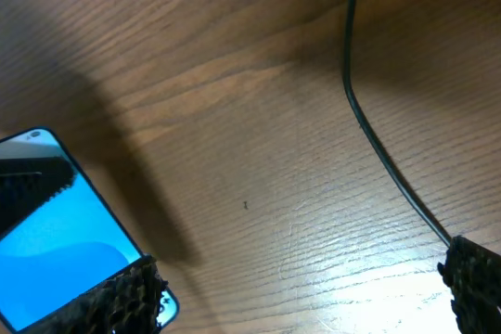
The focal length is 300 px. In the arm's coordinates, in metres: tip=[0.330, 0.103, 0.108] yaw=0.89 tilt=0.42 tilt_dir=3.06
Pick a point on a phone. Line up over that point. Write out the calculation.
Phone: pixel (66, 250)
Where the gripper would land: (333, 201)
Gap right in the image ≈ -0.166 m
Gap up in the image ≈ -0.030 m
Image right, in the arm's axes = (cos(yaw), sin(yaw)) = (cos(0.89), sin(0.89)) = (0.629, 0.777)
Image up, in the arm's axes = (-sin(yaw), cos(yaw)) = (-0.777, 0.629)
Move = gap right * image right + gap up * image up = -0.166 * (0.629, 0.777) + (-0.030) * (-0.777, 0.629) = (-0.081, -0.148) m
Target = tip + move = (0.330, 0.103) + (-0.081, -0.148) = (0.249, -0.045) m
Distance to move = sqrt((-0.081)^2 + (-0.148)^2) = 0.169 m
Lined up before the move (within 0.02 m)? 0.169 >= 0.02, so no
